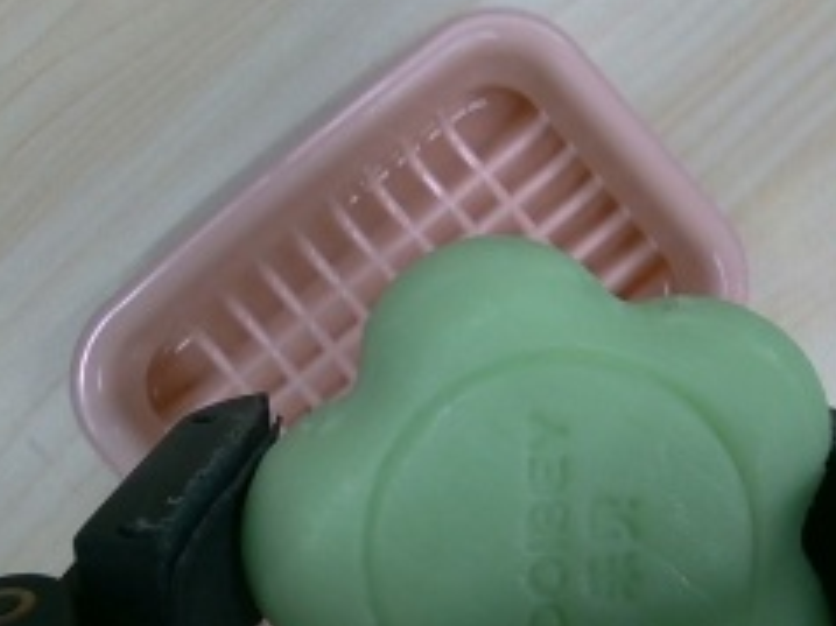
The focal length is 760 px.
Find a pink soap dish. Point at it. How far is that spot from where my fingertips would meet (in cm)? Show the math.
Where the fingertips would meet: at (520, 442), depth ~ 11.2 cm
Pink soap dish: at (491, 141), depth ~ 16.5 cm
Ahead = object depth - fingertip depth = 16.5 - 11.2 = 5.3 cm
Right of the fingertips ~ -0.1 cm
Down from the fingertips ~ -6.2 cm
Distance = sqrt(ahead**2 + right**2 + down**2) = sqrt(5.3**2 + (-0.1)**2 + (-6.2)**2) = 8.2 cm
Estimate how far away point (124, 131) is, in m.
0.176
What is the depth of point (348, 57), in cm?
17.7
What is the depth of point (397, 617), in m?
0.073
